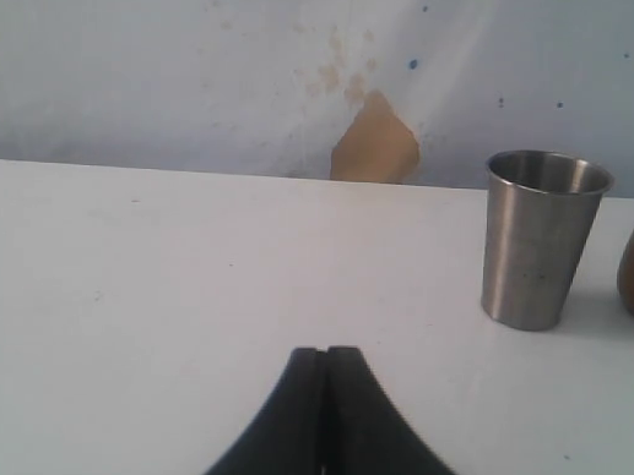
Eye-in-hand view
Let me know the depth of pixel column 66, row 354. A rough figure will do.
=> 44cm
Estimate the distance between the camera and pixel column 128, row 96. A rough figure will do.
=> 79cm
How far from pixel column 199, row 359 is pixel column 413, row 356? A rough figure will do.
=> 16cm
Is it more than 30cm from the camera to pixel column 199, row 359?
=> yes
How far is pixel column 405, row 125 from where the picture was taken? A rough figure will do.
=> 77cm
What distance separates pixel column 602, row 183 from the camera? A rough figure will do.
=> 44cm
what depth is pixel column 23, row 471 at
A rough figure will do.
=> 34cm
